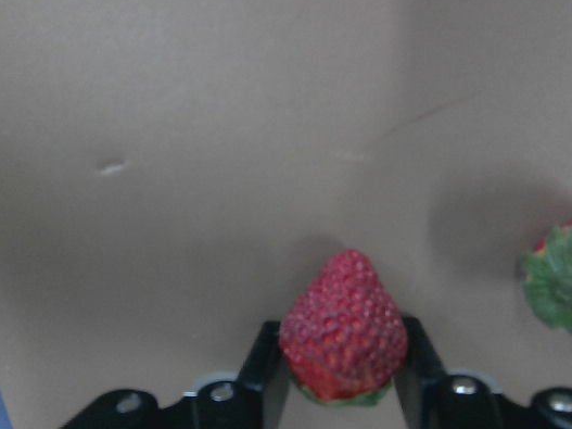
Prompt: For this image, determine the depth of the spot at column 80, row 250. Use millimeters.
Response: Approx. 136 mm

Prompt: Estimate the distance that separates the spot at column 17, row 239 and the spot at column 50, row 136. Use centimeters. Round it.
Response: Approx. 3 cm

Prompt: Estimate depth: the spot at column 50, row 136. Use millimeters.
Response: Approx. 123 mm

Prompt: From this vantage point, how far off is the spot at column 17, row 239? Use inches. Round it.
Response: Approx. 5 in

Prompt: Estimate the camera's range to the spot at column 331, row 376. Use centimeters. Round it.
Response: Approx. 12 cm

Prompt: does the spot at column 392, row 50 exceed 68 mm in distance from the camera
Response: Yes

